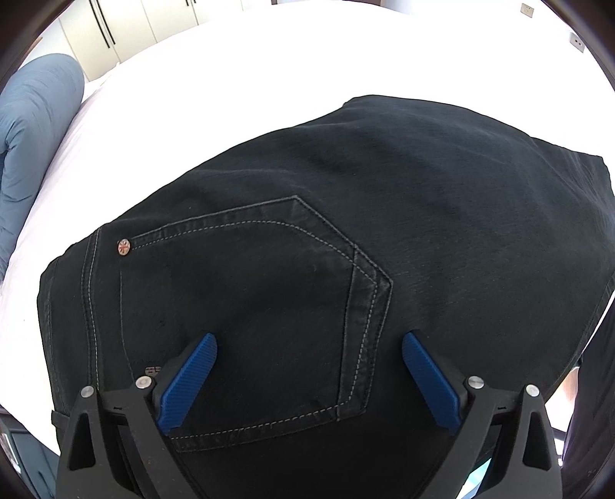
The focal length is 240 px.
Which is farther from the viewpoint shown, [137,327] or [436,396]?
[137,327]

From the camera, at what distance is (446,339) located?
0.345ft

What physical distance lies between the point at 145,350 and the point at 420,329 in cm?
16.2

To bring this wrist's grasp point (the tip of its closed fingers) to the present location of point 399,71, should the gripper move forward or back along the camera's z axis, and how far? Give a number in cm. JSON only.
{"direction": "forward", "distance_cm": 8.1}

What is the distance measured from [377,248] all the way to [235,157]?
0.116m

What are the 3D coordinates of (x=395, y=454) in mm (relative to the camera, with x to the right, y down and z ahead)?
(51, 107, 91)

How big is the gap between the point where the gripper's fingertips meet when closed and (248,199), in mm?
79

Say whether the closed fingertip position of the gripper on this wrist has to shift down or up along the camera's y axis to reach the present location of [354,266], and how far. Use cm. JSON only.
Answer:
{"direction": "up", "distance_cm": 3.3}

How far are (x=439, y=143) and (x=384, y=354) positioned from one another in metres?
0.150

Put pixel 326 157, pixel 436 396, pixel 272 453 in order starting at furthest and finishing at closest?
pixel 326 157 > pixel 272 453 > pixel 436 396

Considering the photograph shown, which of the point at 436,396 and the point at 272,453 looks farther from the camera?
the point at 272,453

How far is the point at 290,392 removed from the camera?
106 mm

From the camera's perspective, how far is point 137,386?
0.063 metres

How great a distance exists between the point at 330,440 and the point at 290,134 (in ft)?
0.632

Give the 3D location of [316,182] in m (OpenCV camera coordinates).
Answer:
(0.007, -0.048, 0.136)

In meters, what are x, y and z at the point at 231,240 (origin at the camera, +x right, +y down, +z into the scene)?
(-0.042, -0.012, 0.127)

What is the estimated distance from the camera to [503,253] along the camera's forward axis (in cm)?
11.4

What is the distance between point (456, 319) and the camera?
4.23 inches

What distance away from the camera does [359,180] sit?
134 mm

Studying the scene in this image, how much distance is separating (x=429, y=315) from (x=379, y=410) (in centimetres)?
5.7

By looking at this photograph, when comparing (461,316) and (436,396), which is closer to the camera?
(436,396)

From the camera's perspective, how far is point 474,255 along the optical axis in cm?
11.6

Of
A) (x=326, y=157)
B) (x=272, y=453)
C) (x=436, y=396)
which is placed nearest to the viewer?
(x=436, y=396)

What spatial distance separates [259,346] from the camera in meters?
0.114

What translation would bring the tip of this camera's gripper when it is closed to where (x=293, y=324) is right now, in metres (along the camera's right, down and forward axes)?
(-0.005, -0.003, -0.014)

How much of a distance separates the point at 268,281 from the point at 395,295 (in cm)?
6.6

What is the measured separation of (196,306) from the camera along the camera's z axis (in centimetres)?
12.2
